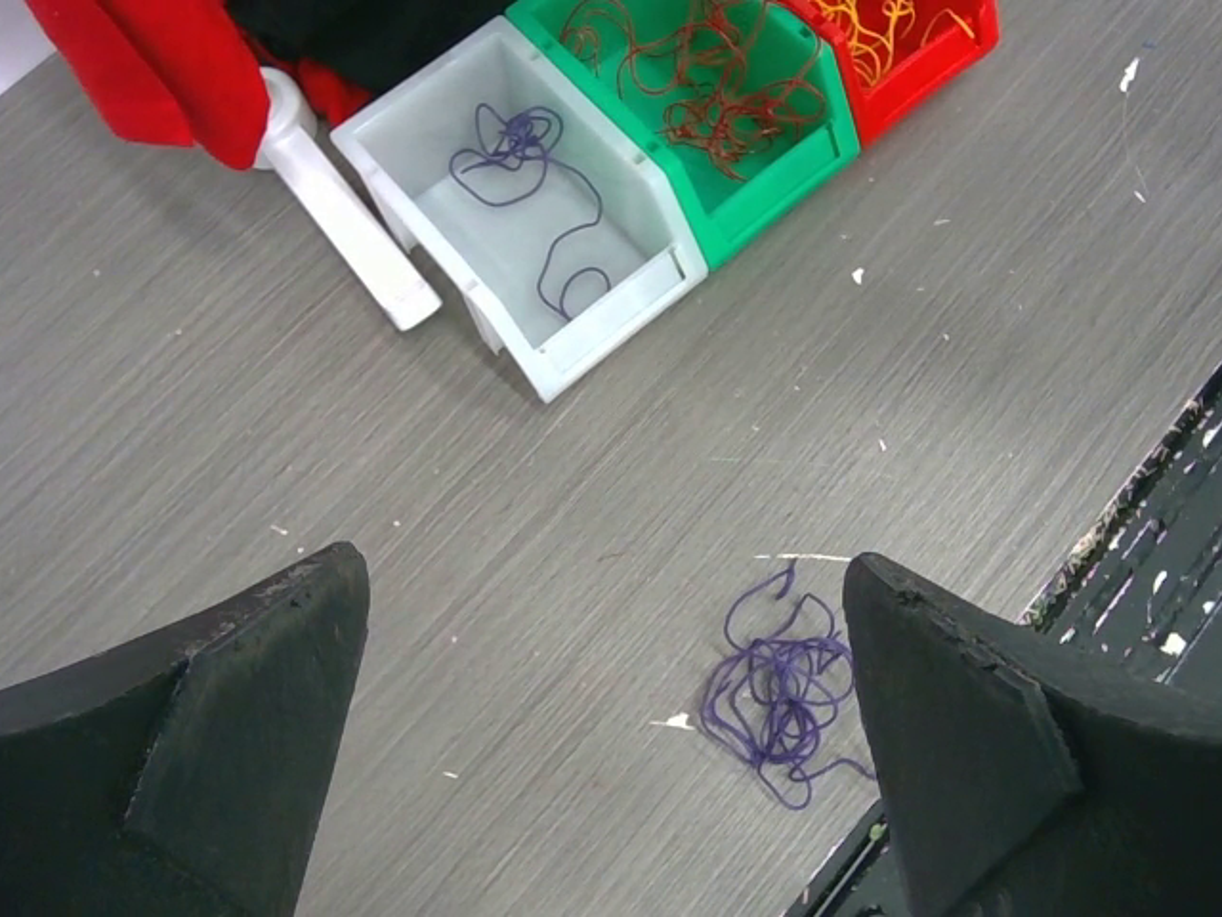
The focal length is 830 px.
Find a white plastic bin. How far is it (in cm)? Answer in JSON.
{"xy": [400, 142], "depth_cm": 46.9}
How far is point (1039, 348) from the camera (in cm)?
48.0
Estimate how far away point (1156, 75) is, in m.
0.529
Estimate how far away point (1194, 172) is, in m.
0.508
